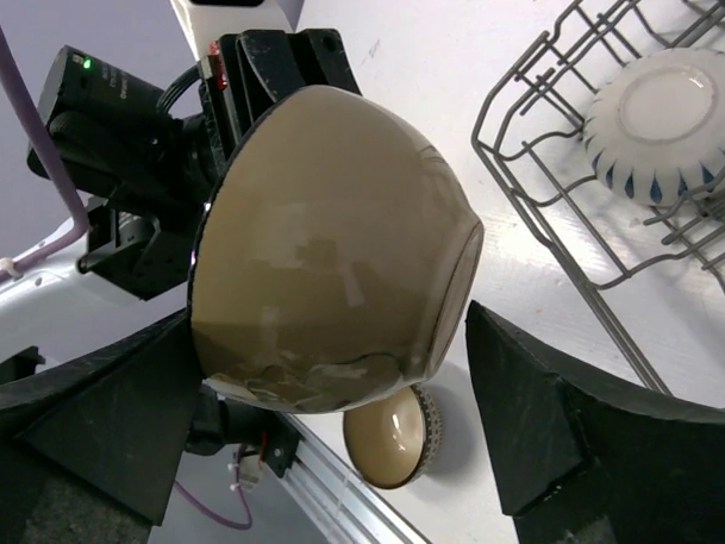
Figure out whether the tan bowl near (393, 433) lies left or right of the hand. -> right
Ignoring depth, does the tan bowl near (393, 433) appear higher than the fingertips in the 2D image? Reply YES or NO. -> NO
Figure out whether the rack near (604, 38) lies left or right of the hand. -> right
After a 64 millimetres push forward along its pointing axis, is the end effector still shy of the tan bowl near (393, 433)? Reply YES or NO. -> YES
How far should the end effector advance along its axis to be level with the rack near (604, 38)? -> 318 millimetres
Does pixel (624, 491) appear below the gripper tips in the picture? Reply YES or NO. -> YES
